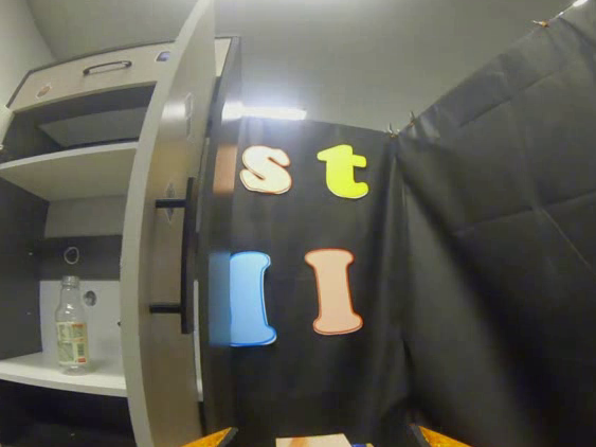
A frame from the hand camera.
Find the distance between the spot at (381, 379) and the spot at (223, 155). (Unit: m)

0.999 metres

the camera and the spot at (223, 155) less than 0.4 metres apart?

No

Is the distance from the camera to the spot at (381, 379) greater than the distance to the spot at (541, 93)?

Yes

ok so the spot at (264, 71) and the spot at (303, 244), which one is further away from the camera in this shot

The spot at (264, 71)

Quick one: depth of the spot at (336, 208)? (Unit: m)

1.275 metres

What's the z-distance of the spot at (78, 256) from the camera? (Unit: m)

0.752 metres

How far is the spot at (78, 256) located from the spot at (336, 208)? (Unit: m)

0.899 metres

